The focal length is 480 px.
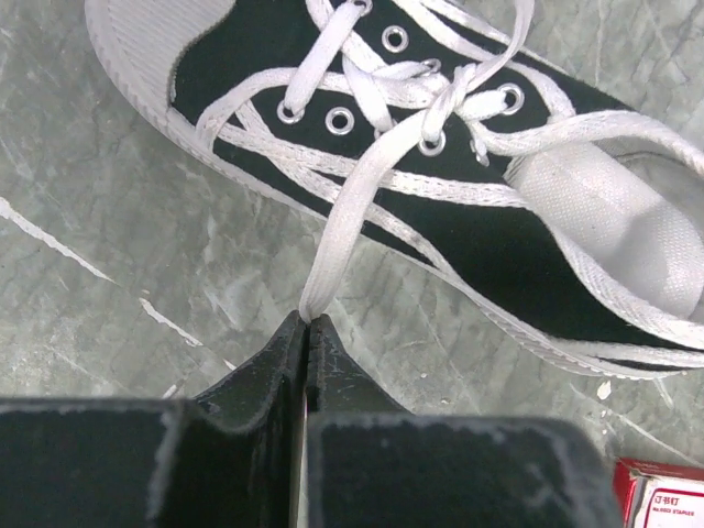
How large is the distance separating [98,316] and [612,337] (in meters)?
0.182

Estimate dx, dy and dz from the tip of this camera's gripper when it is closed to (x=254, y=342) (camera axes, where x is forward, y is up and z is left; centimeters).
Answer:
(4.4, -1.4, 2.7)

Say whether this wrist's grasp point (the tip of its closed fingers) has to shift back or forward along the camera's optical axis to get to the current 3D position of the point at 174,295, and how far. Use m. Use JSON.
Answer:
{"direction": "forward", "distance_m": 0.039}

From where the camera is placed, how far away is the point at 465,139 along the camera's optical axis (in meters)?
0.129

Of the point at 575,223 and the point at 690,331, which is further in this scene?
the point at 575,223

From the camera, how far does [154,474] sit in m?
0.031

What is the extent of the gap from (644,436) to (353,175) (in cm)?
18.4

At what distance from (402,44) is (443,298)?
3.99 inches

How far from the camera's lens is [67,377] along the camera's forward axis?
18.4 cm

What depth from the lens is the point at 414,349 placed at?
0.659 ft

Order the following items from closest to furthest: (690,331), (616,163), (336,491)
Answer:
(336,491)
(690,331)
(616,163)

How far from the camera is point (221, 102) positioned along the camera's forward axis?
5.68 inches

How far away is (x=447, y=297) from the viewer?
202 millimetres

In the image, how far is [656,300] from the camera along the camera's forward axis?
6.65 inches

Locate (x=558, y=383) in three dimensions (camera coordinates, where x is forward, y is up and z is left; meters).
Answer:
(0.209, -0.052, -0.089)

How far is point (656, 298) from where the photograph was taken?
0.556 feet

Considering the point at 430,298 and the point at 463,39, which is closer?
the point at 463,39

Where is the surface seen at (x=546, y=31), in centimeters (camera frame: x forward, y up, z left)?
(20.2, 9.8, -8.1)

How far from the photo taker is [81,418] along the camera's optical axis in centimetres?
3.3

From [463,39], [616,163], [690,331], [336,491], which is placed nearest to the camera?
[336,491]

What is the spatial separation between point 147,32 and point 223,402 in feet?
0.404

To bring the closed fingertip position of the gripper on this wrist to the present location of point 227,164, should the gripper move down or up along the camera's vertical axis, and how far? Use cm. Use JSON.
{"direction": "up", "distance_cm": 5.2}

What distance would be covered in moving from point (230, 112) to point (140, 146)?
6.2 cm

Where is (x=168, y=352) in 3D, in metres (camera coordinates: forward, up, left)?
(0.188, -0.036, 0.074)

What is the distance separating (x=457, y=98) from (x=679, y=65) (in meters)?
0.148

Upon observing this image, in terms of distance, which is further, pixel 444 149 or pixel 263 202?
pixel 263 202

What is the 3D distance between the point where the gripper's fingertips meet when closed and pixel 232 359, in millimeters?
60
